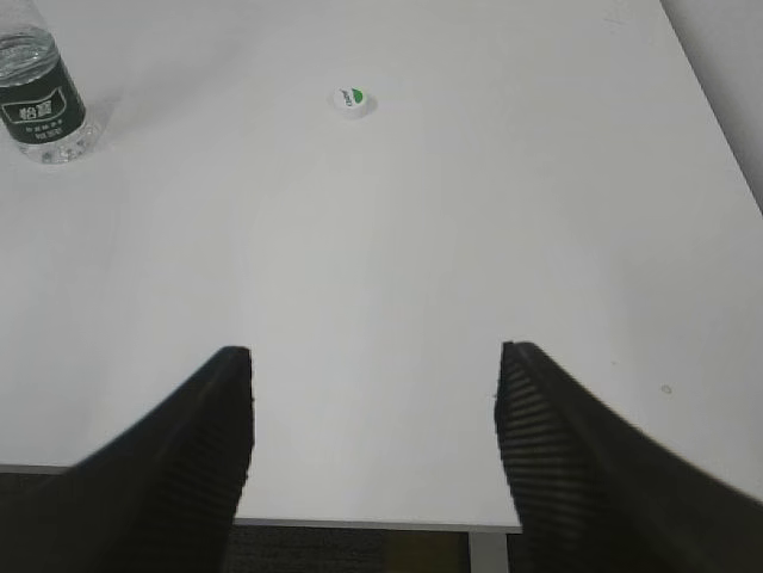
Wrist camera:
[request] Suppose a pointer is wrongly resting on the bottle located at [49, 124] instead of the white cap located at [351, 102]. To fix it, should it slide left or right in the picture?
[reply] Right
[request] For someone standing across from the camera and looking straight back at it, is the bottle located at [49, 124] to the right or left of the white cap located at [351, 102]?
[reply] Right
